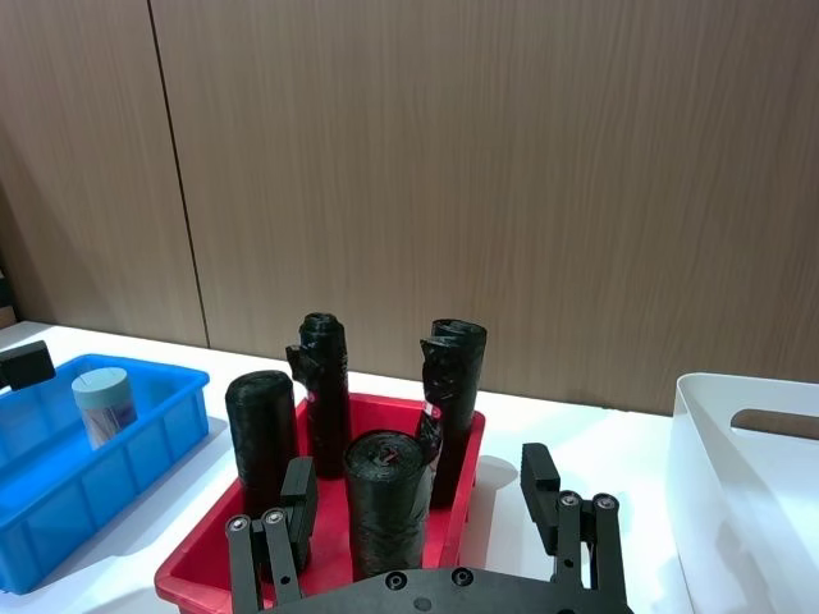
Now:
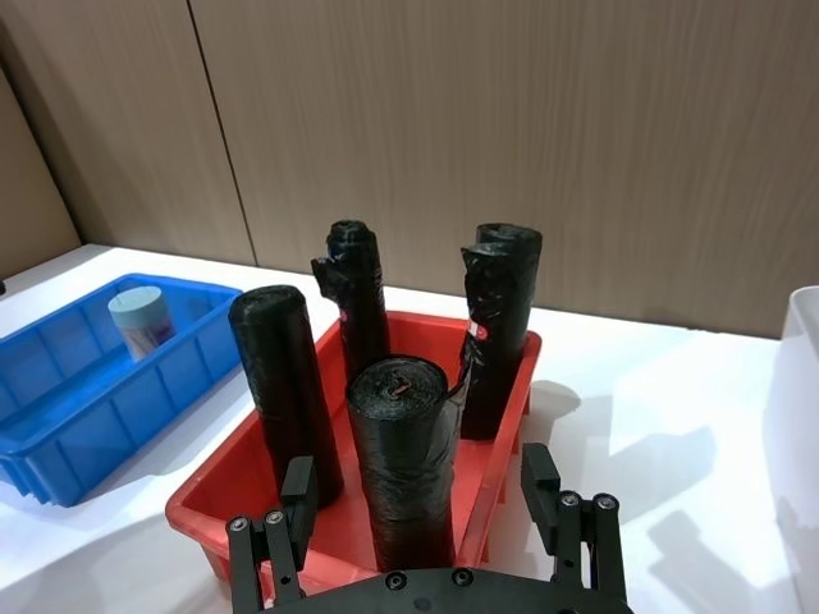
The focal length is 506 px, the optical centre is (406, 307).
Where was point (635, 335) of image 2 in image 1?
[560, 415]
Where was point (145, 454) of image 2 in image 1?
[105, 536]
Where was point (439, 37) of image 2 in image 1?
[395, 161]
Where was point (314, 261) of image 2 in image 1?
[288, 348]
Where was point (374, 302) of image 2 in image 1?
[339, 385]
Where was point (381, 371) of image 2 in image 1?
[371, 443]
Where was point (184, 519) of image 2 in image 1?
[174, 589]
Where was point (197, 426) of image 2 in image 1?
[159, 506]
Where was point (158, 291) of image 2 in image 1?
[122, 372]
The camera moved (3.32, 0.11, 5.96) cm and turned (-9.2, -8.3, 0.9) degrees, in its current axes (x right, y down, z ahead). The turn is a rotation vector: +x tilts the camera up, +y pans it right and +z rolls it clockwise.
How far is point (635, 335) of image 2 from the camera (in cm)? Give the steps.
Same point in image 1: (560, 415)
Lens distortion: small
Corrected for the turn = (560, 415) rotated by (9.2, 8.3, -0.9) degrees = (641, 333)
Shift in x = 641 − 635 = 6 px, too small to triangulate
Depth by eye ≈ 51.3 cm
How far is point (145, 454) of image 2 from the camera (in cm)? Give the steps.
Same point in image 1: (105, 536)
Lens distortion: small
Corrected for the turn = (105, 536) rotated by (9.2, 8.3, -0.9) degrees = (213, 436)
Shift in x = 213 − 145 = 68 px
Pixels from centre = 213 − 406 = -193 px
Depth = (focal length × move right − pixels from centre × move ahead) / shift = (506 × 3.32 − (-193) × 5.96) / 68 = (1679.92 − (-1150.28)) / 68 = 2830.2 / 68 = 41.6 cm
